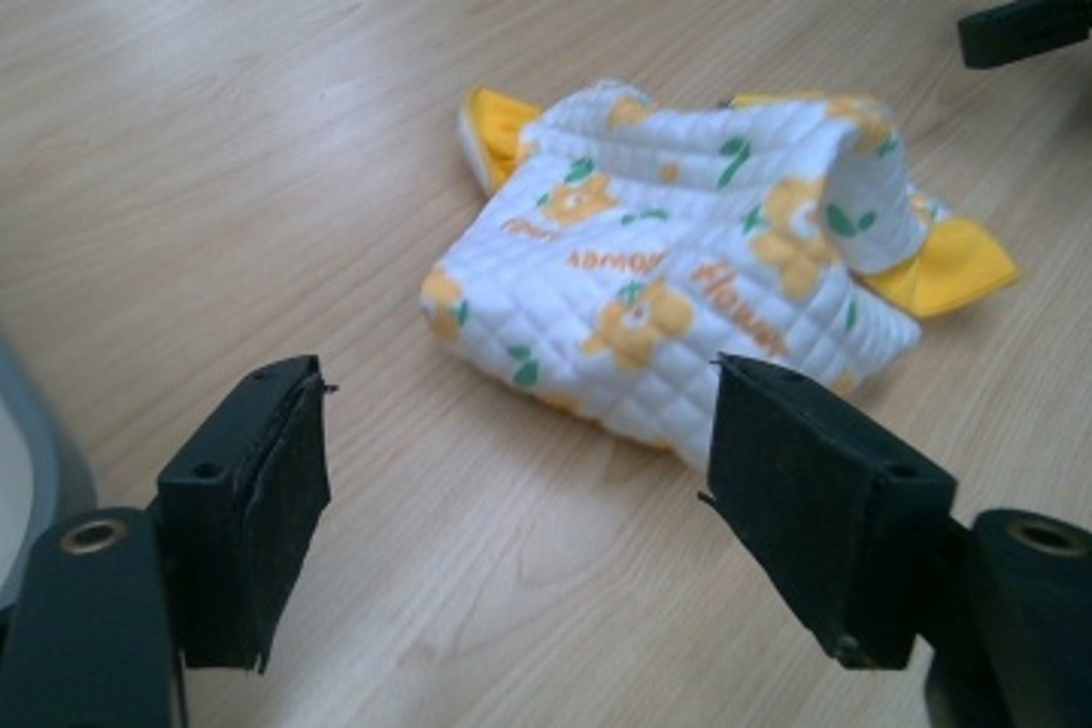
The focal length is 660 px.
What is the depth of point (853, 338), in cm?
19.0
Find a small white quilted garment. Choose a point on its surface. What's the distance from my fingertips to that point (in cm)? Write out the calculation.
Where the fingertips would meet: at (505, 408), depth ≈ 11.4 cm
Small white quilted garment: at (674, 235), depth ≈ 20.5 cm
Ahead = object depth − fingertip depth = 20.5 − 11.4 = 9.1 cm
Right of the fingertips ≈ 6.1 cm
Down from the fingertips ≈ -4.8 cm
Straight-line distance = √(ahead² + right² + down²) = √(9.1² + 6.1² + (-4.8)²) = 12.0 cm
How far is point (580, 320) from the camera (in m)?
0.20
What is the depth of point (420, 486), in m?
0.21
